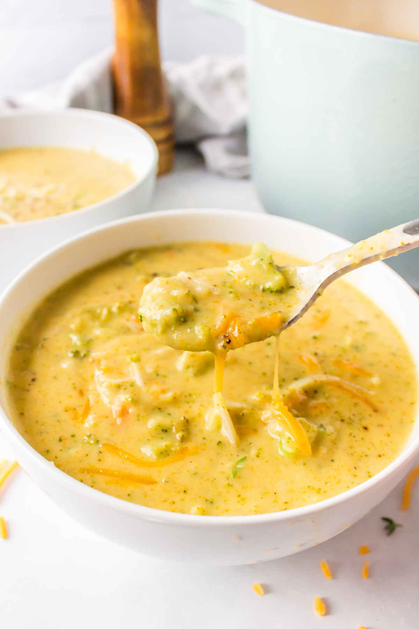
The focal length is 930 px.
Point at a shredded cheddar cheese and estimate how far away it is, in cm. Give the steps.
Position in the image: (149, 463)
Edge pixels: (102, 448), (195, 453)
Size in pixels = √((195 − 102)² + (453 − 448)²) = 93 px
Physical size ≈ 3.0 cm
Distance from the camera = focal length × physical size ÷ size in pixels = 930 × 3.0 ÷ 93 = 30.0 cm
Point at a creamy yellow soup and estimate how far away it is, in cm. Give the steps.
Position in the image: (168, 396)
Edge pixels: (7, 377), (413, 415)
Size in pixels = √((413 − 7)² + (415 − 377)²) = 408 px
Physical size ≈ 14.1 cm
Distance from the camera = focal length × physical size ÷ size in pixels = 930 × 14.1 ÷ 408 = 32.1 cm
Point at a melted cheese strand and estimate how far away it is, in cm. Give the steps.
Position in the image: (285, 412)
Edge pixels: (277, 337), (307, 455)
Size in pixels = √((307 − 277)² + (455 − 337)²) = 122 px
Physical size ≈ 4.0 cm
Distance from the camera = focal length × physical size ÷ size in pixels = 930 × 4.0 ÷ 122 = 30.5 cm
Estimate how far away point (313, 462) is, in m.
0.298
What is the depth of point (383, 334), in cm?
35.2
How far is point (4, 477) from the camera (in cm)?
32.8
